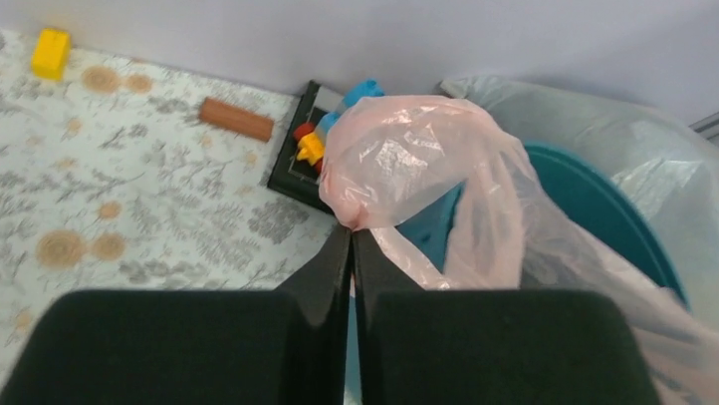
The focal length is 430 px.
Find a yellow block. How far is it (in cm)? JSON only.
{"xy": [50, 53], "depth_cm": 46.5}
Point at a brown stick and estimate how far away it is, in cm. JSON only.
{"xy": [236, 119], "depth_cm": 53.7}
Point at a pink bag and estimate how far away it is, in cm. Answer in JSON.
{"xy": [403, 151], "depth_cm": 15.0}
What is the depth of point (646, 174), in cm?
46.5
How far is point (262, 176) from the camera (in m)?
0.534
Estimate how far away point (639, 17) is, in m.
0.500
